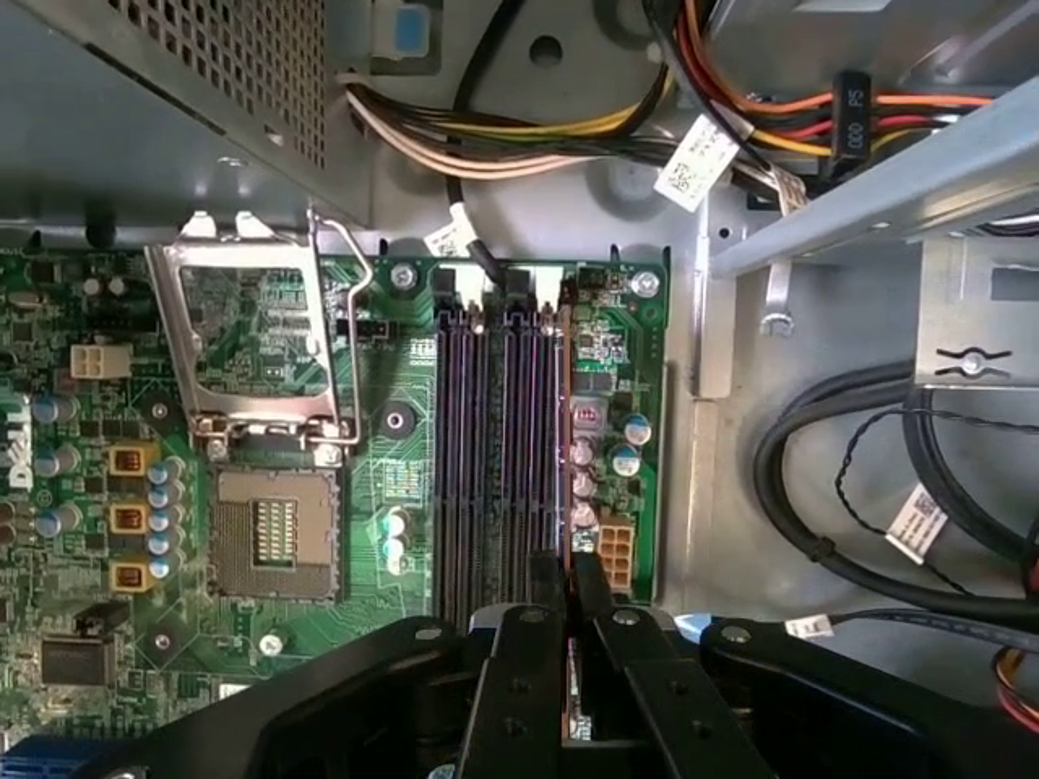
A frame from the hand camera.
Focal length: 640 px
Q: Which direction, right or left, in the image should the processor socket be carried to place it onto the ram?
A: Right
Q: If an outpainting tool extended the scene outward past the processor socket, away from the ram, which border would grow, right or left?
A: Left
